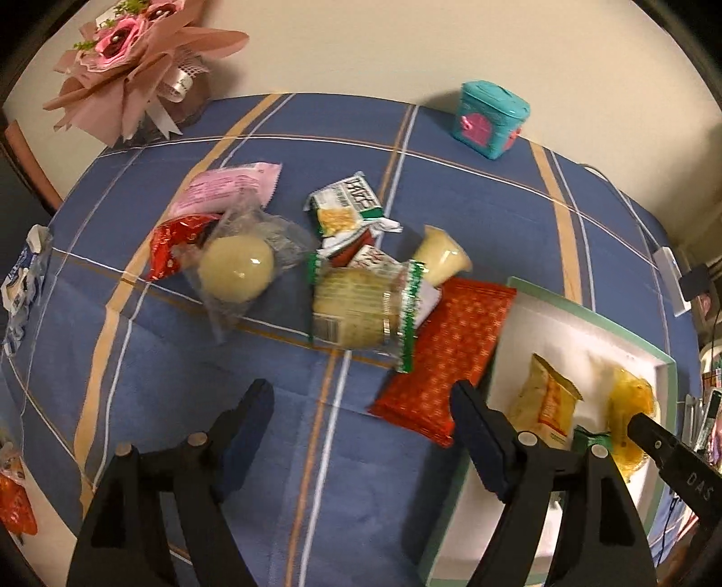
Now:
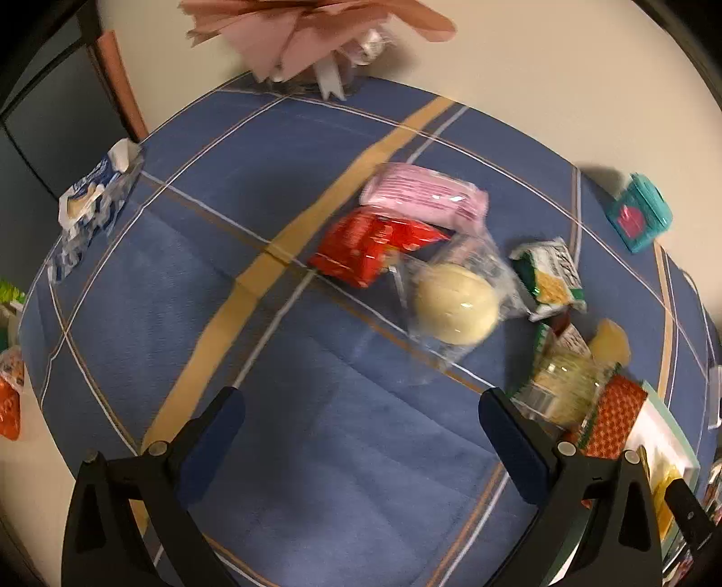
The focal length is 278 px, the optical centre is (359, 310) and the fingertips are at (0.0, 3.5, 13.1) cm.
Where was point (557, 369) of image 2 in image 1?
[329, 291]
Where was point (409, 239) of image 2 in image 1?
[187, 231]
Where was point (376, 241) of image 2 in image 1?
[161, 243]
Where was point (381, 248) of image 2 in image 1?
[165, 247]
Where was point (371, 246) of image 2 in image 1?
[159, 249]
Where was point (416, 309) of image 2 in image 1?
[201, 282]
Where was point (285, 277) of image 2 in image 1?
[133, 293]
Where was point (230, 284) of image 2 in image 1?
[104, 311]
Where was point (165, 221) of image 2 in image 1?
[67, 281]
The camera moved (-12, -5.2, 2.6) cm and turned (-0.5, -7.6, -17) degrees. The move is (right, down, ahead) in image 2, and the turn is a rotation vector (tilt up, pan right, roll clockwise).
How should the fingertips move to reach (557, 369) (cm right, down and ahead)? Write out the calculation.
Match in image 1: (329, 291)
Lens distortion: too large to triangulate
Depth ≈ 14.3 cm
Right of the camera ≈ 12.8 cm
Down from the camera ≈ 3.8 cm
Offset = (right, down, depth) − fingertips = (12.8, 3.8, 14.3) − (0.0, 3.5, 13.1) = (12.8, 0.3, 1.2) cm
Between the fingers? no
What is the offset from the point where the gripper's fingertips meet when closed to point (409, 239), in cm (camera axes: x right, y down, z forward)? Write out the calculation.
Match in image 1: (187, 231)
Lens distortion: too large to triangulate
Depth ≈ 17.2 cm
Right of the camera ≈ 3.2 cm
Down from the camera ≈ -4.6 cm
Offset = (right, down, depth) − fingertips = (3.2, -4.6, 17.2) − (0.0, 3.5, 13.1) = (3.2, -8.1, 4.1) cm
Between the fingers? no
